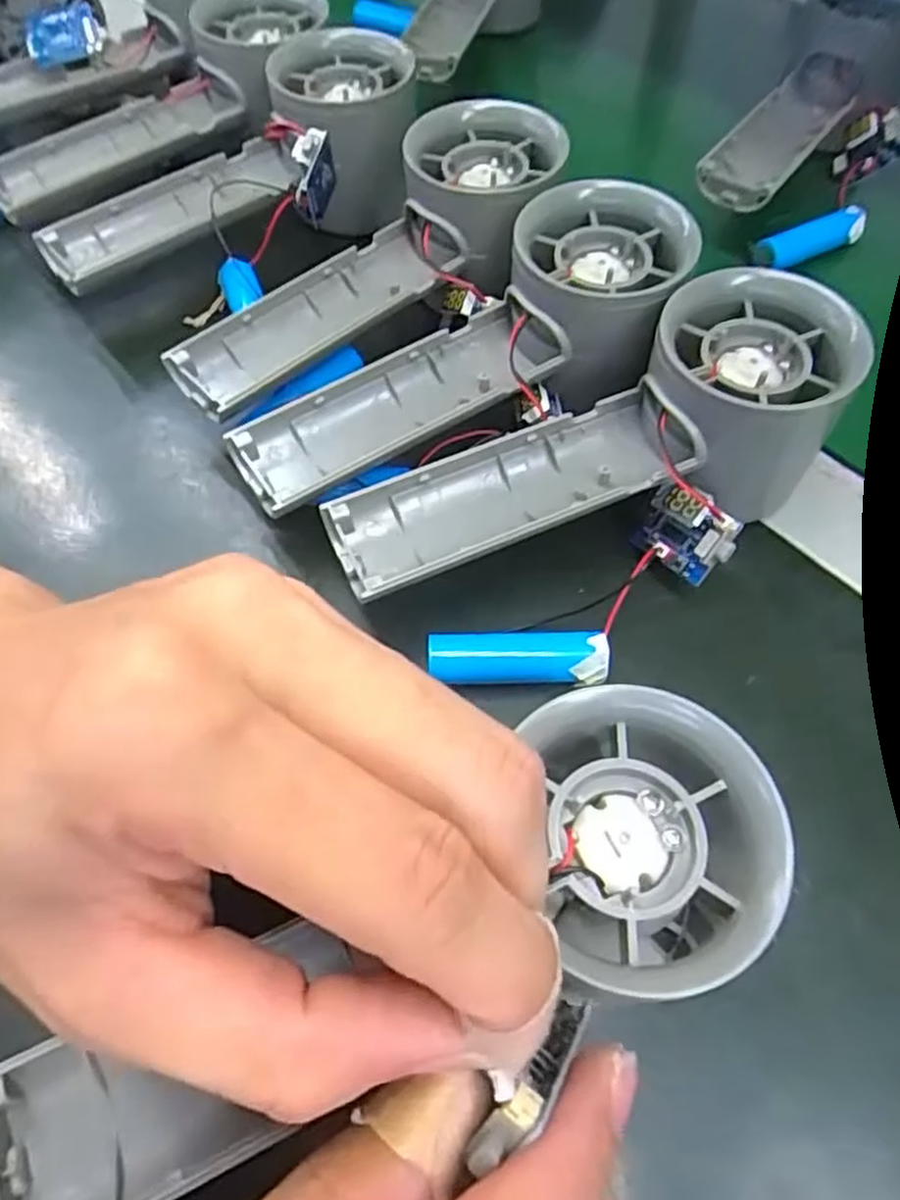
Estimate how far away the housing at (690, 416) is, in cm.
22.3
